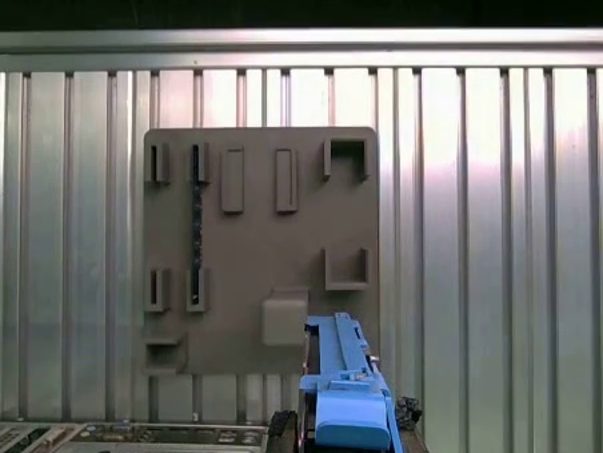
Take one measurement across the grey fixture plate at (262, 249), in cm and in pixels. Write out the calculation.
Actual span ≈ 21.6 cm
Opposite edges: (262, 127), (262, 373)
Apparent span = 373 - 127 = 246 px
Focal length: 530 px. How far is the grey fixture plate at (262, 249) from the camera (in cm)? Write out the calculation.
Depth = focal length × actual span / apparent span = 530 × 21.6 / 246 = 46.5 cm
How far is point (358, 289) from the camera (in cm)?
42.9
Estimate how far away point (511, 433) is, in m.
0.469
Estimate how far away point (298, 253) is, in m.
0.462
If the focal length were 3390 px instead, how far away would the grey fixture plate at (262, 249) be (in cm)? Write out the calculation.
Depth = focal length × actual span / apparent span = 3390 × 21.6 / 246 = 297.7 cm
